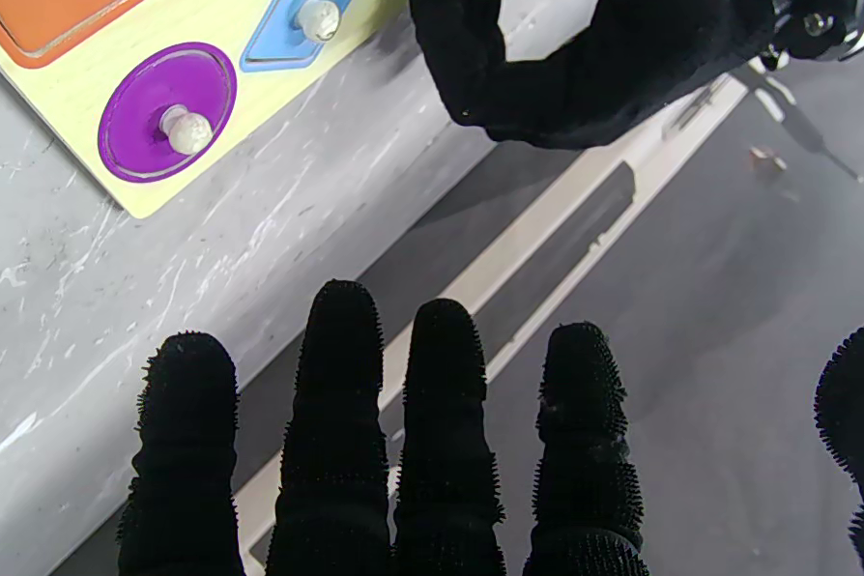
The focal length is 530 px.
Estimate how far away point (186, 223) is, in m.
0.218
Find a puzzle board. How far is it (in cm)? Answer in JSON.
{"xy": [114, 48], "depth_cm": 12.9}
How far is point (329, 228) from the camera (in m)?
0.360
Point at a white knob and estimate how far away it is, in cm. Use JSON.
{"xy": [187, 128], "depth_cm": 15.9}
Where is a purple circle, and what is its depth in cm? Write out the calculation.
Location: (187, 74)
Endpoints: (107, 168), (227, 57)
Span in pixels = sqrt((227 - 107)**2 + (168 - 57)**2) = 163 px
Actual span ~ 4.9 cm
Distance = focal length * actual span / span in pixels = 530 * 4.9 / 163 = 15.9 cm
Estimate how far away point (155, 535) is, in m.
0.091
